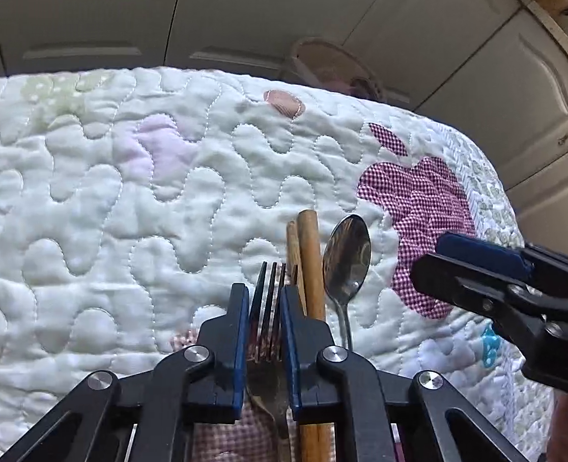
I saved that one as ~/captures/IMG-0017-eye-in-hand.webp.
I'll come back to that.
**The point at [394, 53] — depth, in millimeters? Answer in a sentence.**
The point at [394, 53] lies at roughly 803 millimeters from the camera.

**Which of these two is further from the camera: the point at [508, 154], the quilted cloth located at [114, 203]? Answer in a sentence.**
Of the point at [508, 154] and the quilted cloth located at [114, 203], the more distant from the viewpoint is the point at [508, 154].

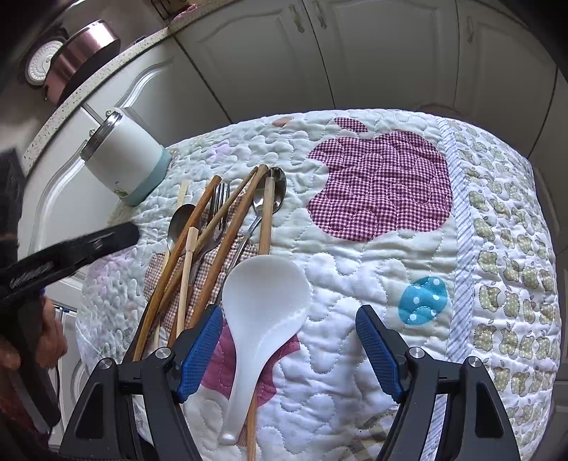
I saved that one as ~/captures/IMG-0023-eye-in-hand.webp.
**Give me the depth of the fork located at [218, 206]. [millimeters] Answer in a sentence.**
The scene depth at the fork located at [218, 206] is 191 millimeters.

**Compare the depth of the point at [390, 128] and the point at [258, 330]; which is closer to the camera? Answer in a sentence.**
From the camera's viewpoint, the closer of the point at [390, 128] and the point at [258, 330] is the point at [258, 330].

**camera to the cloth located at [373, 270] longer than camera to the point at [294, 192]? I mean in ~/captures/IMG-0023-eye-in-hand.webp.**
no

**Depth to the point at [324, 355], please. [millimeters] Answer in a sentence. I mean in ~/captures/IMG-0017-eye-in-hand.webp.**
The z-distance from the camera to the point at [324, 355] is 81 millimeters.

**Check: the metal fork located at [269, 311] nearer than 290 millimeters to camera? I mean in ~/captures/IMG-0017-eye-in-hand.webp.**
yes

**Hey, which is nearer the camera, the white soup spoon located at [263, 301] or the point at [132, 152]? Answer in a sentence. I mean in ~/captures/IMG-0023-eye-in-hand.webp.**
Looking at the white soup spoon located at [263, 301] and the point at [132, 152], what sits nearer the lens is the white soup spoon located at [263, 301].

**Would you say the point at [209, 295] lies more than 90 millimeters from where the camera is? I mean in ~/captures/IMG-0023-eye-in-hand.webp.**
yes

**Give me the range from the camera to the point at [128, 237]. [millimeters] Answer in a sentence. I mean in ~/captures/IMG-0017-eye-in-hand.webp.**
Seen from the camera, the point at [128, 237] lies at a depth of 117 millimeters.

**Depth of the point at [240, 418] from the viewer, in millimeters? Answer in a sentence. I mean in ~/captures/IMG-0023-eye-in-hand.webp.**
From the lens, the point at [240, 418] is about 108 millimeters away.

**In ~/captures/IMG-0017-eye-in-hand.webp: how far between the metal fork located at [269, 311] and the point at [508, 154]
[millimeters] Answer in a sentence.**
The Euclidean distance from the metal fork located at [269, 311] to the point at [508, 154] measures 1004 millimeters.

